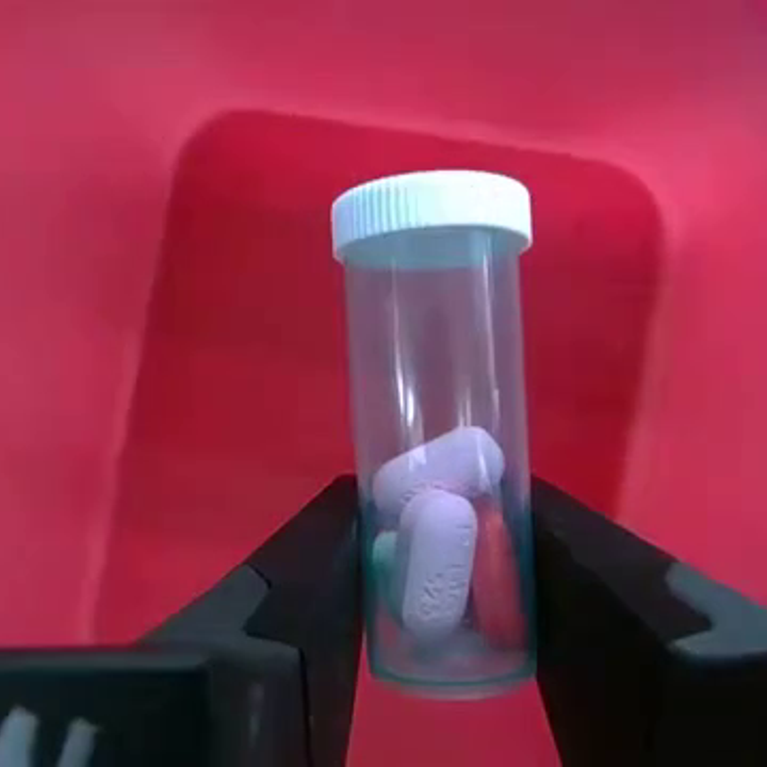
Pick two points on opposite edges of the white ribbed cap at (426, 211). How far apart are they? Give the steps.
Real size ≈ 2.6 cm
Endpoints: (331, 216), (529, 207)
Size in the image = √((529 − 331)² + (216 − 207)²) = 198 px
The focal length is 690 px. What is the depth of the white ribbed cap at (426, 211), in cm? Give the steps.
Distance = focal length × real size ÷ size in the image = 690 × 2.6 ÷ 198 = 9.1 cm
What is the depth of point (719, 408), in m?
0.146
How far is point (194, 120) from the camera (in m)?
0.155
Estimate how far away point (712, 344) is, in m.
0.146
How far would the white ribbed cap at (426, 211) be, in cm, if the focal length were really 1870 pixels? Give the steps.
Distance = focal length × real size ÷ size in the image = 1870 × 2.6 ÷ 198 = 24.6 cm
